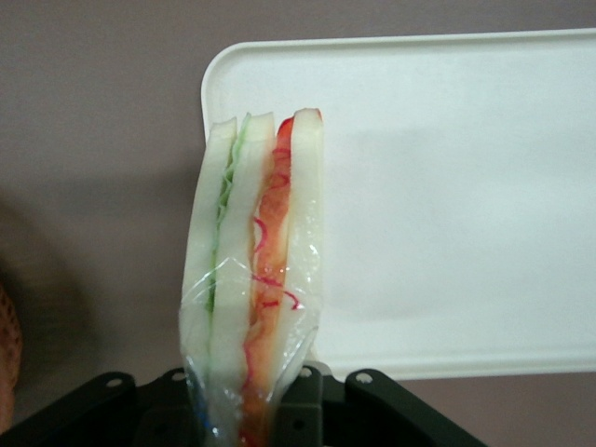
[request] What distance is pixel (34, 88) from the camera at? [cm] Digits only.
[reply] 25.9
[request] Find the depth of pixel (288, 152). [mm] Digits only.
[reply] 154
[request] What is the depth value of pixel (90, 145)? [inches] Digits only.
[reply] 10.6
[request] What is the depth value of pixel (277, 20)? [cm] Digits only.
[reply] 24.8
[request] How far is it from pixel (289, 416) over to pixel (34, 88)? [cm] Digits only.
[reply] 29.3
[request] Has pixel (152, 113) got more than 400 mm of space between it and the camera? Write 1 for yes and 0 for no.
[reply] 0
